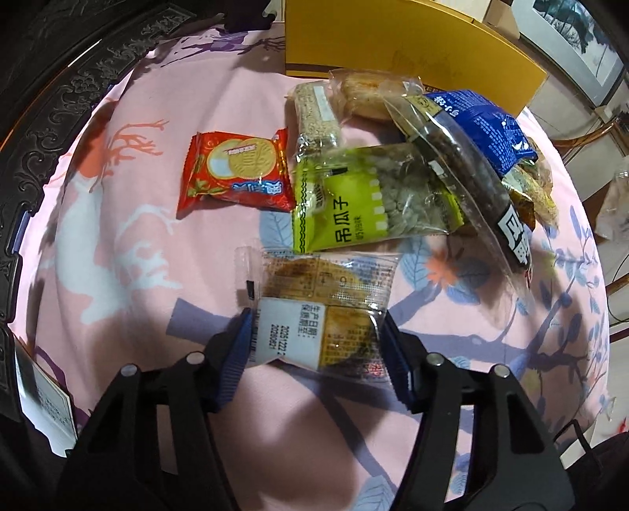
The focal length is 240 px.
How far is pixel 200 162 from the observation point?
14.0cm

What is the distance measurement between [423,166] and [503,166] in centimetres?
6.1

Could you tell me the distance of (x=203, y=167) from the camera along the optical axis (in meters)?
0.139

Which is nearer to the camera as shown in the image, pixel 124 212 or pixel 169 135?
pixel 124 212

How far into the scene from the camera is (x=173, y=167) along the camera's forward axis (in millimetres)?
167

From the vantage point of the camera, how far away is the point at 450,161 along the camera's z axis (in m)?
0.111

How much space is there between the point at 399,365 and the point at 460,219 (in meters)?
0.093

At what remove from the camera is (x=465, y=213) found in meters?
0.123

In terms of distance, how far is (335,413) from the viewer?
112 mm

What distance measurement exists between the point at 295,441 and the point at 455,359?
111 millimetres

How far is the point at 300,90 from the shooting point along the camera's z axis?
0.182 m

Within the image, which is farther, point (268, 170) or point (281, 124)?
point (281, 124)

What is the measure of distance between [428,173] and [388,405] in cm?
14.7

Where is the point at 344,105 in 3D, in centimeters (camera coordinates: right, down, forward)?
(2.6, -12.4, 17.9)

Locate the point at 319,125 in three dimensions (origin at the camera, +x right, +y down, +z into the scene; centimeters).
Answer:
(0.4, -9.0, 15.8)

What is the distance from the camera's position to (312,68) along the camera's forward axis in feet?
0.708

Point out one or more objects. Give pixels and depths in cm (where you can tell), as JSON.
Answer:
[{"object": "red biscuit packet", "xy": [235, 173], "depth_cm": 14.1}, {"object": "clear-wrapped pastry packet", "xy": [318, 310]}, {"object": "green seed packet", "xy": [369, 196], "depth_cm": 14.0}, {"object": "blue packet", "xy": [483, 122], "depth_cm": 12.8}]

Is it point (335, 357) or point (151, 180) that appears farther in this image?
point (151, 180)
